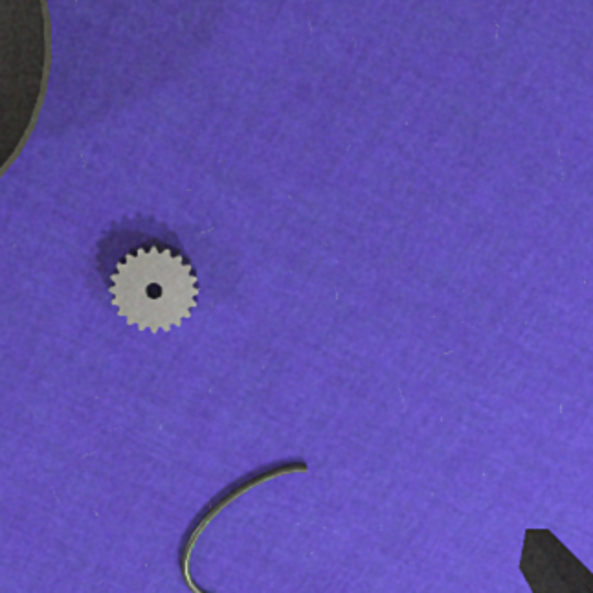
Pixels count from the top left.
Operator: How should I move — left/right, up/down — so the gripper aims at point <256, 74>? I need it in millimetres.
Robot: The move is 18 mm right and 74 mm up.
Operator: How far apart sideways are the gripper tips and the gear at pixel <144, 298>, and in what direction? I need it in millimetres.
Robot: Roughly 44 mm left for the gear at pixel <144, 298>.
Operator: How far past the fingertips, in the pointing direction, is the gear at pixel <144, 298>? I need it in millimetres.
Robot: Looks like 283 mm.
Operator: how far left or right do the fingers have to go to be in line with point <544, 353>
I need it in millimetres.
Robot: Maybe 195 mm right.
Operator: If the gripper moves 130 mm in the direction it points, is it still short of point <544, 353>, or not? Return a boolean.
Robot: True
